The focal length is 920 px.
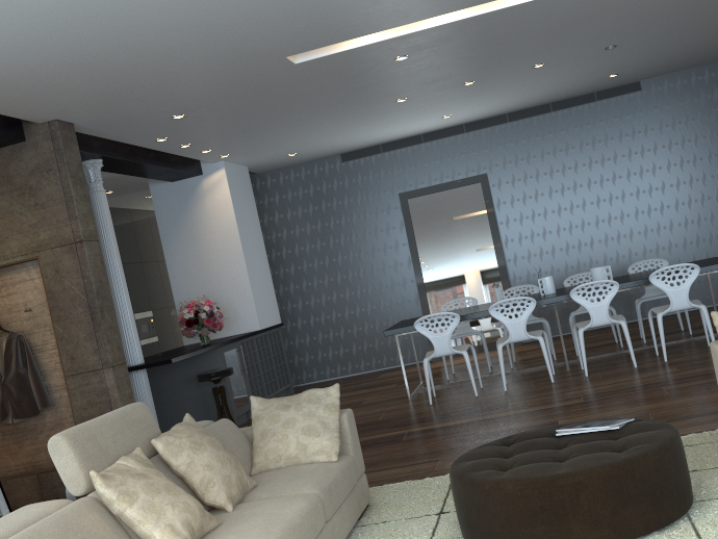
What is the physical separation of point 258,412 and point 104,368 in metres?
2.54

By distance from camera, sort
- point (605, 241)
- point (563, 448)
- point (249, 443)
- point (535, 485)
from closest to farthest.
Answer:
point (535, 485), point (563, 448), point (249, 443), point (605, 241)

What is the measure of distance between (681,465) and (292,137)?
23.9ft

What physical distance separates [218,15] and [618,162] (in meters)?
7.61

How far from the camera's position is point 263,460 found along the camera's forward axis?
4.88 metres

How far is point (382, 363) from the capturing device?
41.2ft

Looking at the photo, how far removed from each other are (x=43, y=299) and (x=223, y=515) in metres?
3.95

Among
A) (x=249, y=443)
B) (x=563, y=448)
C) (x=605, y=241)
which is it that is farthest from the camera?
(x=605, y=241)

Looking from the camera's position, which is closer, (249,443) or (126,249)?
(249,443)

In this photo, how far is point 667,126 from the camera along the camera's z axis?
11.8 meters

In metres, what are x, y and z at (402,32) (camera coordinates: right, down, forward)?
(0.32, -1.76, 6.94)

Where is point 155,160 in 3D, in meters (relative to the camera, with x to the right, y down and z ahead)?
(-2.14, -1.14, 9.73)

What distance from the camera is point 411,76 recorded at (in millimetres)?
8501

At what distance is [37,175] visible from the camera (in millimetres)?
7256

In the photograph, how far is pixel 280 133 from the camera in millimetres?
10014

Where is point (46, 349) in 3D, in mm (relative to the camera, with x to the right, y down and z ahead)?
(-2518, 642, 7410)

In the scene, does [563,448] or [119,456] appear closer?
[119,456]

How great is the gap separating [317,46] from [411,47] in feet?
3.20

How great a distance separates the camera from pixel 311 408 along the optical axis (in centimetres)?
501

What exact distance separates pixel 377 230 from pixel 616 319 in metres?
4.78

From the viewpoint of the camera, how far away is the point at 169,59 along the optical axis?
6.24 m

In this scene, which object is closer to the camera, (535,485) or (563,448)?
(535,485)

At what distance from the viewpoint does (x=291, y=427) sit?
4.92 m
